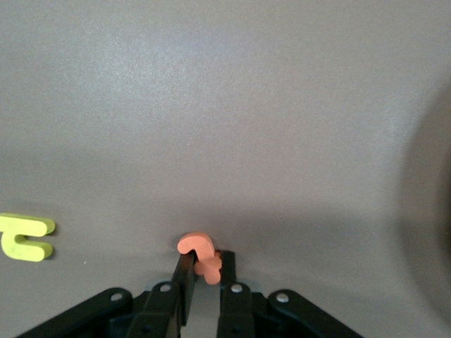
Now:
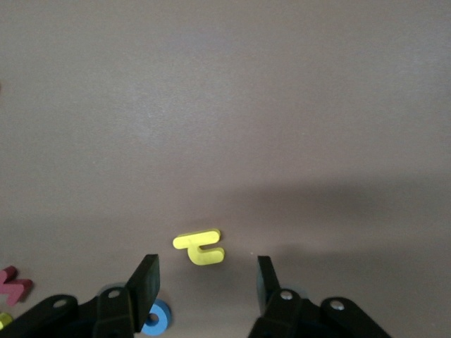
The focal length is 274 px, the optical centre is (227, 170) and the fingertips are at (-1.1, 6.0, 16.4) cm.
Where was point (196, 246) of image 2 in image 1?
[14, 233]
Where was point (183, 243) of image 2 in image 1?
[0, 225]
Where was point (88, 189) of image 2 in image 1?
out of view
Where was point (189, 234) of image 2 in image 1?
[13, 217]
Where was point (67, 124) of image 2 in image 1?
out of view
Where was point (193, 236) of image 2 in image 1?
[16, 221]
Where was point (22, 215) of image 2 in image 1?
out of view
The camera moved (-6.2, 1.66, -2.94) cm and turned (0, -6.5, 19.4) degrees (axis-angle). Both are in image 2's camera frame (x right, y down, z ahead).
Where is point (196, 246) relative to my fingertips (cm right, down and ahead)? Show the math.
Match in image 1: (14, 233)
Lens distortion: small
With the camera's turn undone = (14, 233) rotated by (0, 6.5, -19.4) degrees = (89, 286)
Shift in x = 89 - 196 = -107 px
Pixels from centre = 89 - 227 = -138 px
Depth = (focal length · move right - pixels from centre · move ahead) / shift = (274 · (-6.2) - (-138) · (-2.94)) / (-107) = (-1698.8 - 405.72) / (-107) = -2104.52 / (-107) = 19.7 cm
Right of the camera = (x - centre x) · depth / focal length = (196 - 227) · 19.7 / 274 = -2.2 cm
Down from the camera = (y - centre y) · depth / focal length = (246 - 170) · 19.7 / 274 = 5.5 cm
Offset = (right, down, depth) - fingertips = (-2.2, 5.5, 19.7) - (-1.1, 6.0, 16.4) = (-1.1, -0.5, 3.3) cm
Between the fingers? no
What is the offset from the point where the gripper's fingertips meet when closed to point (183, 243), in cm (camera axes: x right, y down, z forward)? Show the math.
Match in image 1: (0, 225)
Lens distortion: small
With the camera's turn undone = (0, 225) rotated by (0, 6.5, -19.4) degrees = (75, 283)
Shift in x = 75 - 183 = -108 px
Pixels from centre = 75 - 227 = -152 px
Depth = (focal length · move right - pixels from centre · move ahead) / shift = (274 · (-6.2) - (-152) · (-2.94)) / (-108) = (-1698.8 - 446.88) / (-108) = -2145.68 / (-108) = 19.9 cm
Right of the camera = (x - centre x) · depth / focal length = (183 - 227) · 19.9 / 274 = -3.2 cm
Down from the camera = (y - centre y) · depth / focal length = (243 - 170) · 19.9 / 274 = 5.3 cm
Offset = (right, down, depth) - fingertips = (-3.2, 5.3, 19.9) - (-1.1, 6.0, 16.4) = (-2.1, -0.7, 3.5) cm
Between the fingers? no
